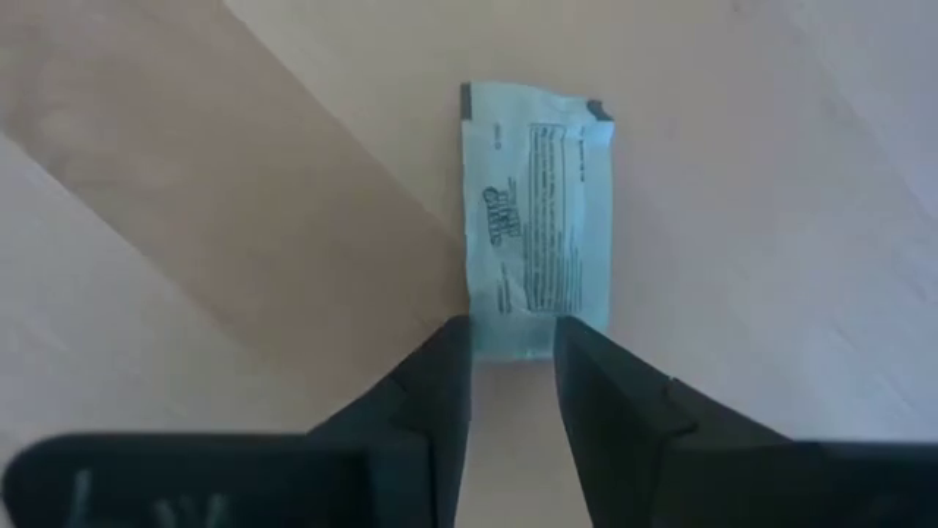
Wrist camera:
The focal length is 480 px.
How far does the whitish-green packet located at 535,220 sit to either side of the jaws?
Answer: right 0.4 centimetres
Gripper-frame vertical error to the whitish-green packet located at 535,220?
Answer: up 2.8 centimetres
